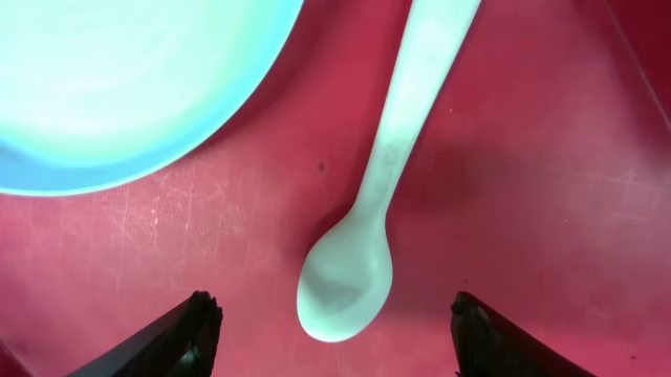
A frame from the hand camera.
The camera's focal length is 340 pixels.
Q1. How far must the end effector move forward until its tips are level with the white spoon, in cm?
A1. approx. 2.8 centimeters

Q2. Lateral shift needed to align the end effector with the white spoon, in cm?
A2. right: 0.5 centimeters

